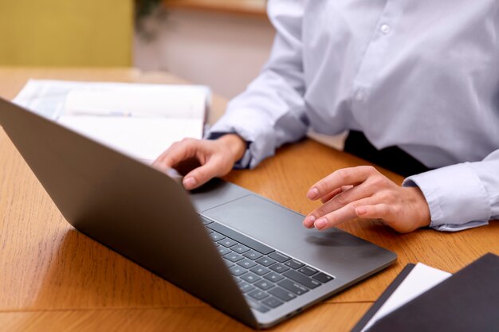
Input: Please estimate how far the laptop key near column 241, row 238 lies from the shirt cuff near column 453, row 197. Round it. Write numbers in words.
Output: twenty-nine centimetres
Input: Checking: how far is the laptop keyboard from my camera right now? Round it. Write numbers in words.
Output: one hundred sixteen centimetres
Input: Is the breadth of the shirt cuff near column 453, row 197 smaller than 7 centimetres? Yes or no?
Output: no
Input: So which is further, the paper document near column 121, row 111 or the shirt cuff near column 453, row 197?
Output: the paper document
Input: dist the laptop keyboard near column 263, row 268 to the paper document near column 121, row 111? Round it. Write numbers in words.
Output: sixty-one centimetres
